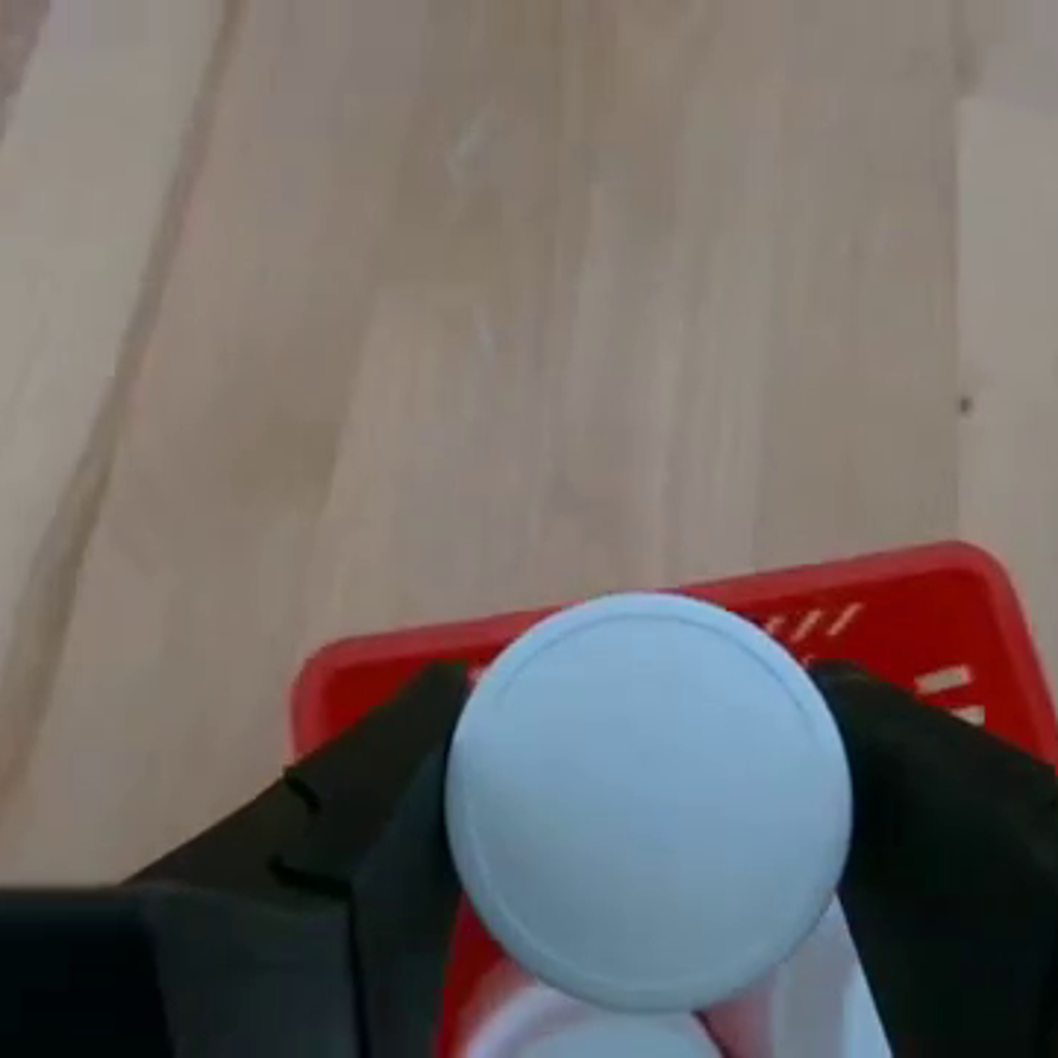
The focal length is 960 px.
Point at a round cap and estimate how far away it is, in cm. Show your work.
Pixel: (645, 762)
Edge pixels: (448, 802), (850, 802)
Size in pixels = 850 - 448 = 402 px
Real size ~ 3.4 cm
Distance from the camera = focal length * real size / size in pixels = 960 * 3.4 / 402 = 8.1 cm
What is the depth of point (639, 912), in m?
0.08
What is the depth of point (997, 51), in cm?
26.0
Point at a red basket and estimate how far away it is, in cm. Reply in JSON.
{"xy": [906, 612], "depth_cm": 15.4}
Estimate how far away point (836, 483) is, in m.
0.21
